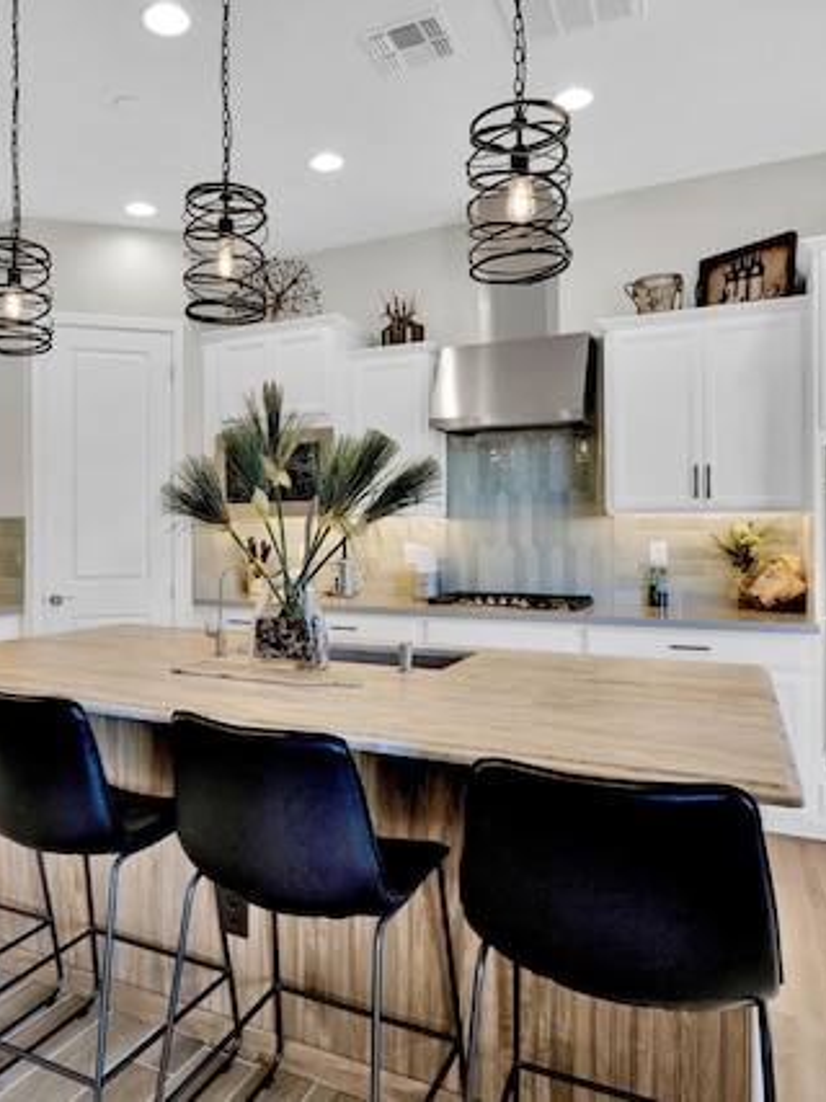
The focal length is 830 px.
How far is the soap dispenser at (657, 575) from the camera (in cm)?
425.4
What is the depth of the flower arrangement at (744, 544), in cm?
402.7
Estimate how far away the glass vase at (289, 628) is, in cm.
228.7
